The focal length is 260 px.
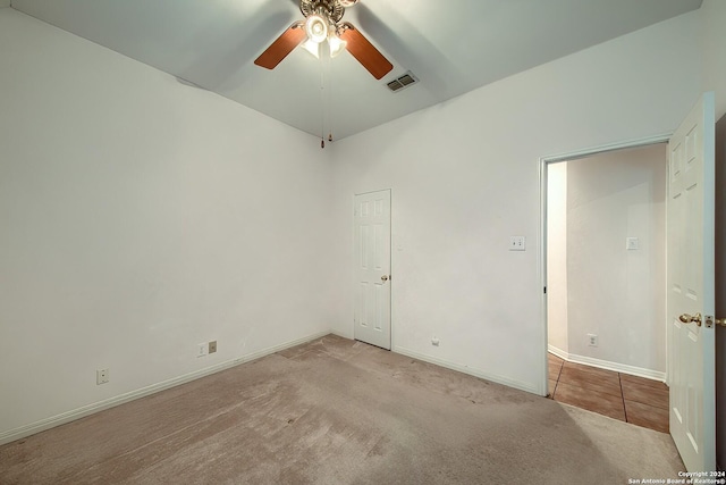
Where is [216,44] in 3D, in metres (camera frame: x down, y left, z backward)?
(-1.63, 1.21, -2.16)

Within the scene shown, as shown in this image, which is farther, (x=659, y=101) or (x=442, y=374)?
(x=442, y=374)

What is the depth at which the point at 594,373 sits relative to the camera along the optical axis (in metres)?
2.80

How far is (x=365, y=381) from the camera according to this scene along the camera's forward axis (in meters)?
2.63

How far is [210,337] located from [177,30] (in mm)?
2757

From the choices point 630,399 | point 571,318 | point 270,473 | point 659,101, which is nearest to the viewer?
point 270,473

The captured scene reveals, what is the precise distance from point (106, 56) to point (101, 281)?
1869 millimetres

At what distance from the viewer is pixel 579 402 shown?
2258mm

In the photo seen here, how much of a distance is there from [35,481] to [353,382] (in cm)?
210

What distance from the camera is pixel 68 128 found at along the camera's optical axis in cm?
204

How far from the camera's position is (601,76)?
212 centimetres

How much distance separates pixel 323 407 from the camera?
2.20 m

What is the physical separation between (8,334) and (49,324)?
0.60 feet

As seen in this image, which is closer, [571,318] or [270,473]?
[270,473]

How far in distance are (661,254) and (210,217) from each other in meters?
4.68

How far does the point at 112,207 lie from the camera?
2221mm

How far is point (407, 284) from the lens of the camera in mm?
3248

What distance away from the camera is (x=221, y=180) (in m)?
2.90

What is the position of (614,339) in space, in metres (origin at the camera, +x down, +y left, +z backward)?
(1.06, -2.75, -2.87)

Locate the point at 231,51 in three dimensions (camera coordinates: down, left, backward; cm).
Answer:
(-163, 112, -224)

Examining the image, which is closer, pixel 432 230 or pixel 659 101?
pixel 659 101

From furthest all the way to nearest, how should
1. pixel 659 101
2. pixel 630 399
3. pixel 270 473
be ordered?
pixel 630 399 → pixel 659 101 → pixel 270 473

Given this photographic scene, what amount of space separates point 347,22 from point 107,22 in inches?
70.4
